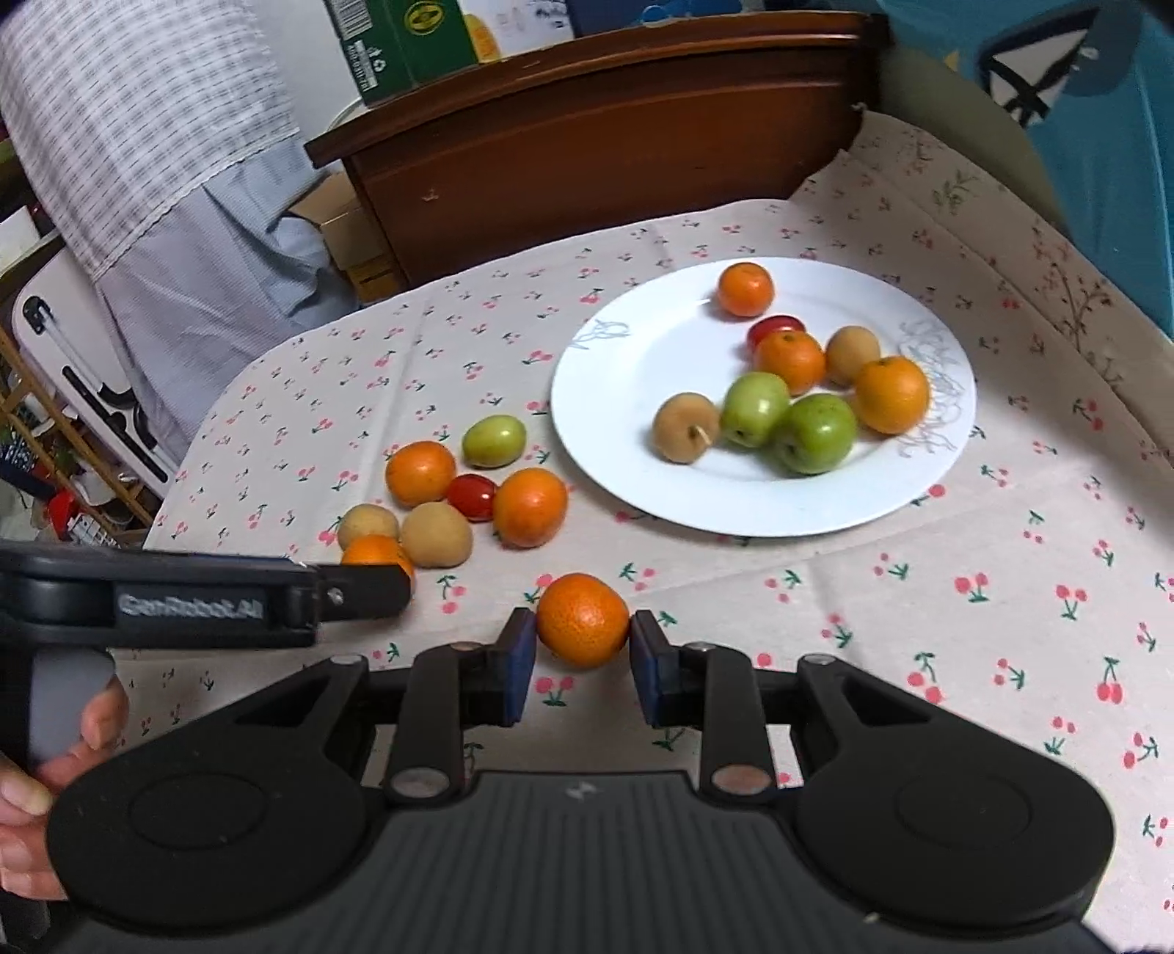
In a photo editor, should I drag the orange at <580, 610> left or right to bring it horizontally closer to the red cherry tomato at <780, 323>? right
Using a camera frame where z increases straight out from the lens, is the z value of the orange at <580, 610> larger than that of the red cherry tomato at <780, 323>? no
Which way should I slide the picture under the crop box to centre the red cherry tomato at <780, 323>, right or left? left
